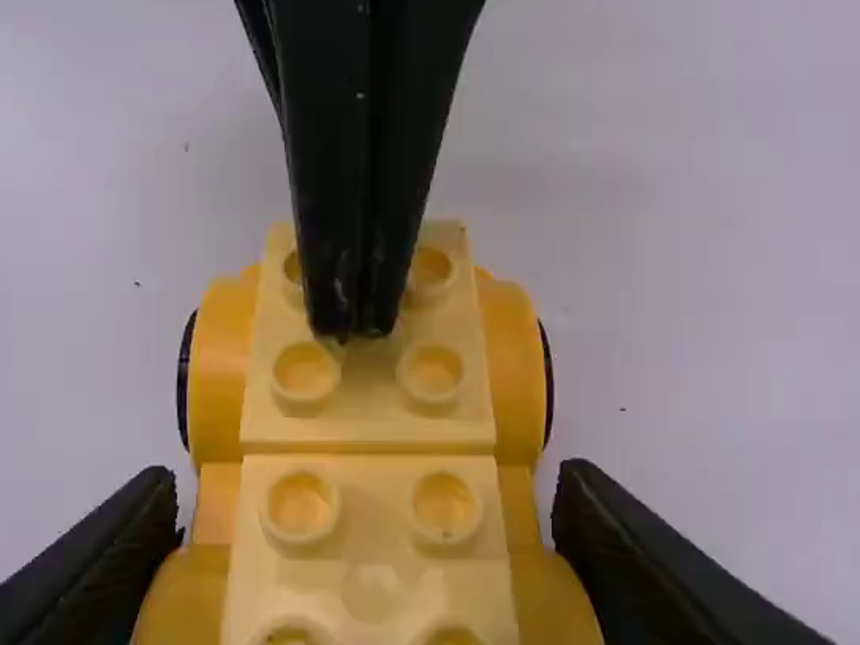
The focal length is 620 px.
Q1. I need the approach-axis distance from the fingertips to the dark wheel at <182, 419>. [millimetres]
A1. about 6 mm

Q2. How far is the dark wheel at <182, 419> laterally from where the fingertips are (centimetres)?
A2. 3.0 cm to the left

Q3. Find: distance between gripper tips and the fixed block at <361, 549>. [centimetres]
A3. about 2.7 cm

